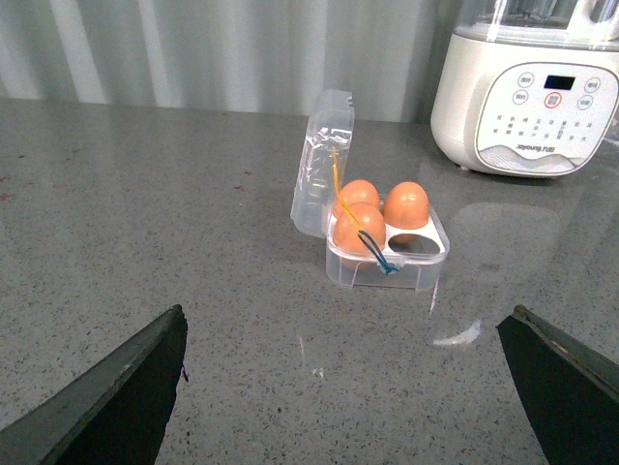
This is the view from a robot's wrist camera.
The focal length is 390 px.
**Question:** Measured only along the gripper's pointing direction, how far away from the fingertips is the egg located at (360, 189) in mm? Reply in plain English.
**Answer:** Roughly 239 millimeters.

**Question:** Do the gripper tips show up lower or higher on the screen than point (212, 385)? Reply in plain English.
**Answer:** The gripper tips are higher in the image.

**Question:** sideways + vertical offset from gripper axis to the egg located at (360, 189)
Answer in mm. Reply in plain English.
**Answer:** Move 37 millimeters right and 63 millimeters down.

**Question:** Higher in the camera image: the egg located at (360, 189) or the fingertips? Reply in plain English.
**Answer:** In the camera image, the egg located at (360, 189) appears higher than the fingertips.

